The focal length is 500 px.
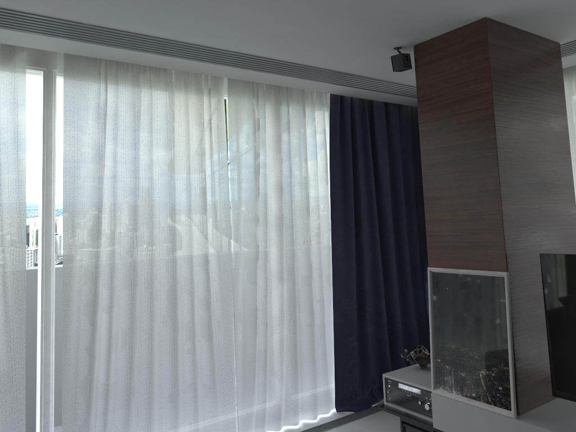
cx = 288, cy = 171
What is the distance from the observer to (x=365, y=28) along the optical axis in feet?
9.04

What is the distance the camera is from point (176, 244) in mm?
3268

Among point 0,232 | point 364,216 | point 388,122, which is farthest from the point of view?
point 388,122

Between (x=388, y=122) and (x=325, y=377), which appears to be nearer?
(x=325, y=377)

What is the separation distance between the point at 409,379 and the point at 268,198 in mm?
1582

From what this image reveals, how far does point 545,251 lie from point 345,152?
1.83 m

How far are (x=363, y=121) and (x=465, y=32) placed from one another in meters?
1.68

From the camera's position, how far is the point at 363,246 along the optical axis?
420 centimetres

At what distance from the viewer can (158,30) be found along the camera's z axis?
2663 mm

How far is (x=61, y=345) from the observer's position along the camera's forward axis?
3.03m

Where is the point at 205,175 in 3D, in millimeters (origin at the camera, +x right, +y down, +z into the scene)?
(-566, 24, 3414)

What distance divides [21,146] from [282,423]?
260cm

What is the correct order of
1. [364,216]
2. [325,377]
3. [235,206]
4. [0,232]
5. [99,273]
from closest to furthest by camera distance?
[0,232] < [99,273] < [235,206] < [325,377] < [364,216]

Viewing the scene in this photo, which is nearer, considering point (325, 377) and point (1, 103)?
point (1, 103)

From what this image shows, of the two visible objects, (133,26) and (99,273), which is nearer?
(133,26)

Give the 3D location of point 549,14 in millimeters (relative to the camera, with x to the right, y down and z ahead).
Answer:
(1408, -843, 2671)

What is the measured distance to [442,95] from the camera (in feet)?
9.44

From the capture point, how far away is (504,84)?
2697mm

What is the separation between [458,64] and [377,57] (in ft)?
2.00

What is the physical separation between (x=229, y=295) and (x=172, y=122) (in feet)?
4.11

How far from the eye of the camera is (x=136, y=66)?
128 inches

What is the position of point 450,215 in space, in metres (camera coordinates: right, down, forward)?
(0.92, 0.25, 2.81)

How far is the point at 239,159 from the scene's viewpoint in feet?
11.9
